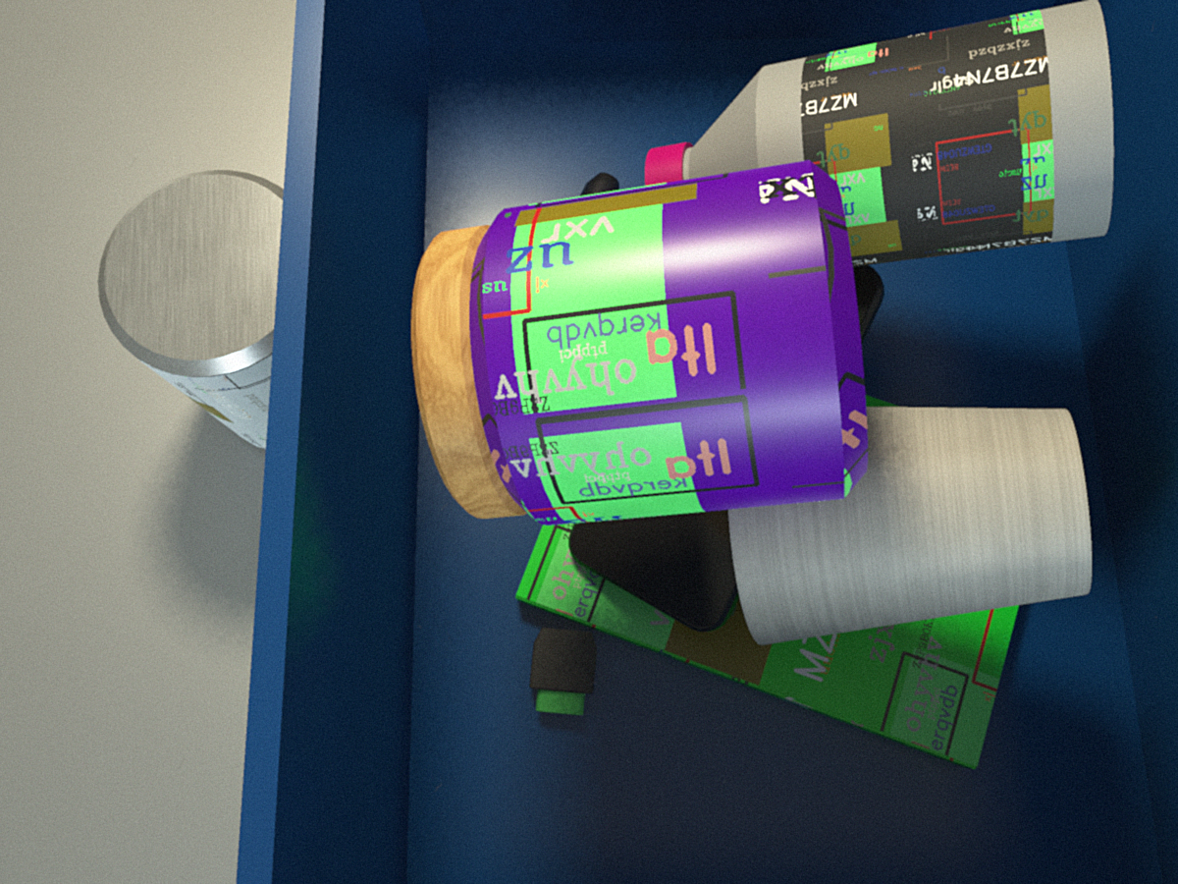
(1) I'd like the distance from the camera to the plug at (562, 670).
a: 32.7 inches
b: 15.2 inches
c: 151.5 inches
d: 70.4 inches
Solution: b
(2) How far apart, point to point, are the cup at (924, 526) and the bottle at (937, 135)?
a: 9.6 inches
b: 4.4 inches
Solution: b
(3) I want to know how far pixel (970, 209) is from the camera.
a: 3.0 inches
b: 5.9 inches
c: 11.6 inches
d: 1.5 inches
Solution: c
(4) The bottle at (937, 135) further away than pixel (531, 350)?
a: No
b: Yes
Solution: b
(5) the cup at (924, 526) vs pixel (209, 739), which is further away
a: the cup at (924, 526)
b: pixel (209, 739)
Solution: b
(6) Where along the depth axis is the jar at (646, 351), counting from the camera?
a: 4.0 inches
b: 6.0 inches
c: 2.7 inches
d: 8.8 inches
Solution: d
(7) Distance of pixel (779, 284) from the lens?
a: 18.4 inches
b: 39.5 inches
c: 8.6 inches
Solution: c
